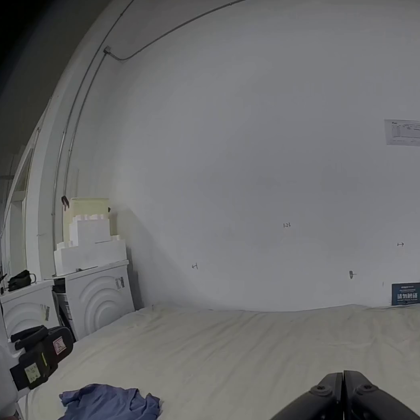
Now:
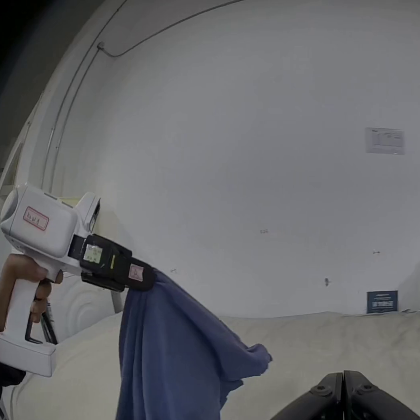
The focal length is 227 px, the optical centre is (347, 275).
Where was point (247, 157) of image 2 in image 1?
[267, 151]
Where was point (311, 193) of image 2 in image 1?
[333, 186]
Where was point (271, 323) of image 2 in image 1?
[295, 316]
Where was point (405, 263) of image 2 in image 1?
out of view
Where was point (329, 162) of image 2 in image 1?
[350, 154]
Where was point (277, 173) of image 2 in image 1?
[298, 167]
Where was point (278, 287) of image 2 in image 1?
[302, 280]
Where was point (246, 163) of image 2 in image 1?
[265, 157]
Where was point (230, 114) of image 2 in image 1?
[247, 110]
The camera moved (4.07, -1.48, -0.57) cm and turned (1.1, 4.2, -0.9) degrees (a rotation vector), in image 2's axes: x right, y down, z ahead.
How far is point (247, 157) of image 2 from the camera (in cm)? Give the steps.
Match in image 1: (267, 151)
Lens distortion: too large to triangulate
Depth ≈ 108.3 cm
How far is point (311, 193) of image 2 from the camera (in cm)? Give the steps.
Match in image 1: (333, 186)
Lens distortion: too large to triangulate
Depth ≈ 114.4 cm
